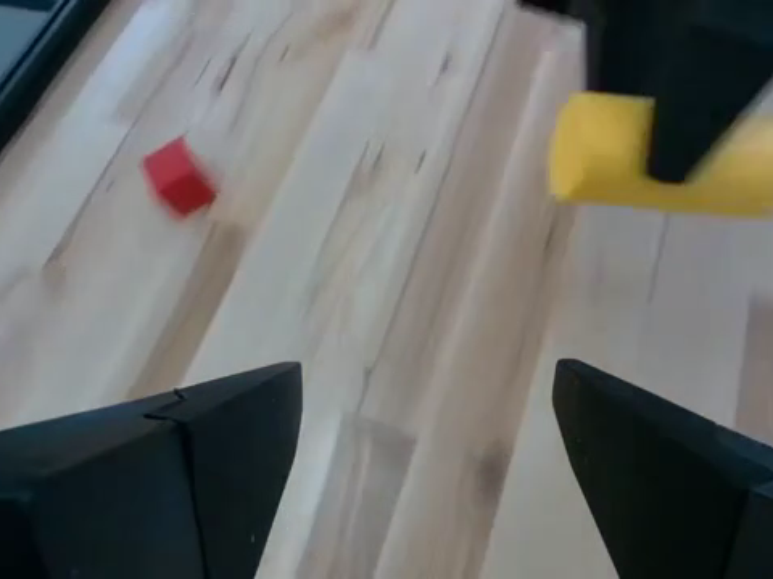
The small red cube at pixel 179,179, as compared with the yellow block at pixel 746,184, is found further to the left in the image.
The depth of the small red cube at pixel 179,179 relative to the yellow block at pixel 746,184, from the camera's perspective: farther.
